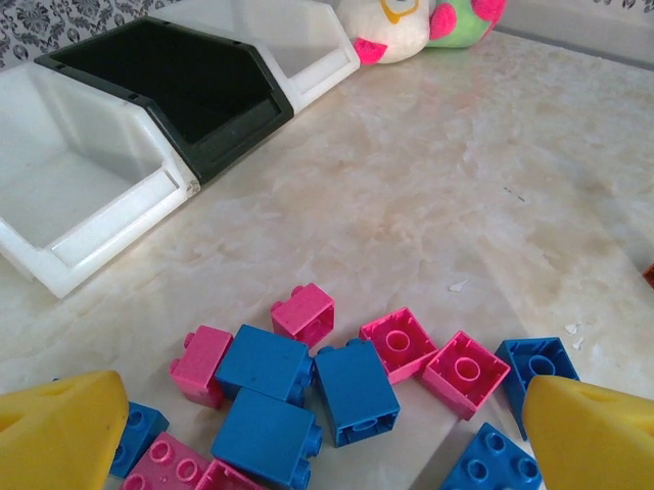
- I need to know: is the spot at pixel x=110, y=153 over 40 cm from the camera? (Y/N)
- N
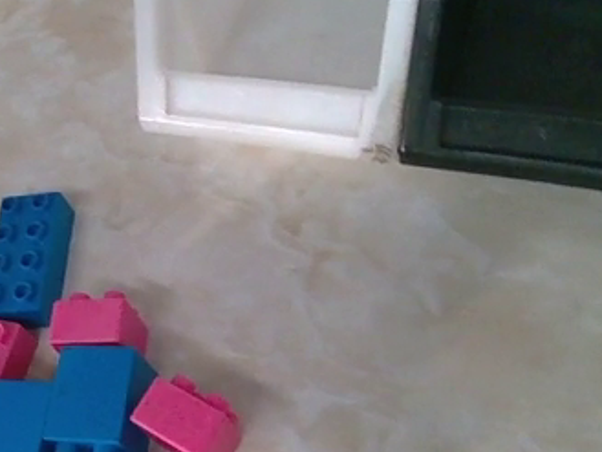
- I need to know: is the spot at pixel x=81, y=324 over 50 cm from the camera? (Y/N)
- N
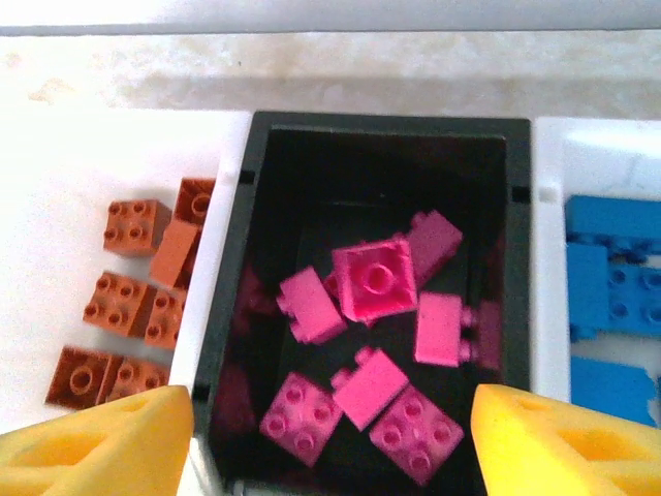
- I need to know: is the spot at pixel x=44, y=386 over 10 cm from the camera? (Y/N)
- Y
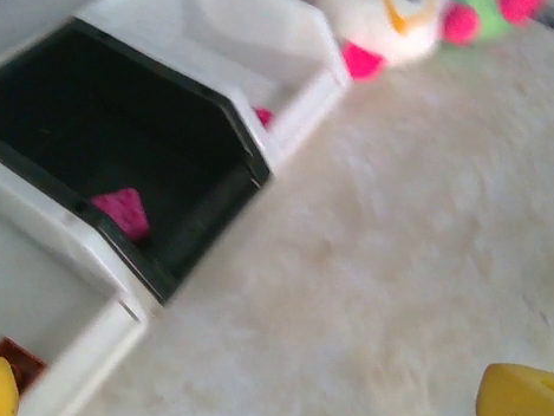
- I need to know: is the spot at pixel x=63, y=231 over 30 cm from the camera? (Y/N)
- N
